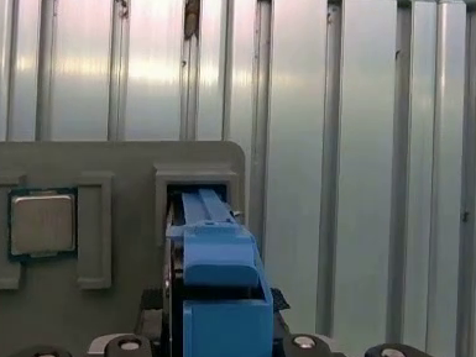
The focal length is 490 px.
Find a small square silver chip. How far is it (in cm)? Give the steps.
Position in the image: (41, 215)
Endpoints: (10, 224), (73, 224)
Apparent size = 73 − 10 = 63 px
Real size ≈ 3.2 cm
Distance = focal length × real size ÷ apparent size = 490 × 3.2 ÷ 63 = 24.9 cm
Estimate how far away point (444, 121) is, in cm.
27.6
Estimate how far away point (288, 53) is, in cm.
27.6
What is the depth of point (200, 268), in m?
0.120
